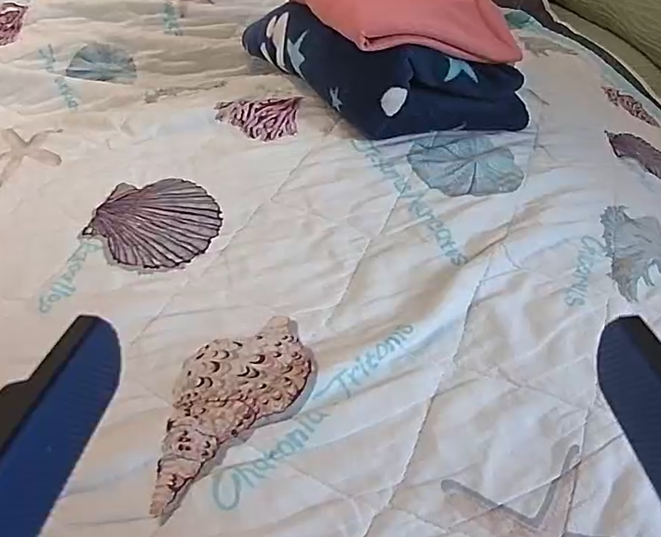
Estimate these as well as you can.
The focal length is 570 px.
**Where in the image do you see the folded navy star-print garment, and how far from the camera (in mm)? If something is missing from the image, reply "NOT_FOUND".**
410,91, 495 millimetres

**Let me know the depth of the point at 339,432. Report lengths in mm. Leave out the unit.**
295

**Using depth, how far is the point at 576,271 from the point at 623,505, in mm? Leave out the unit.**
182

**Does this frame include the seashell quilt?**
Yes.

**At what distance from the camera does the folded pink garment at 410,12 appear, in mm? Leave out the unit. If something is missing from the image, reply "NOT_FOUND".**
483

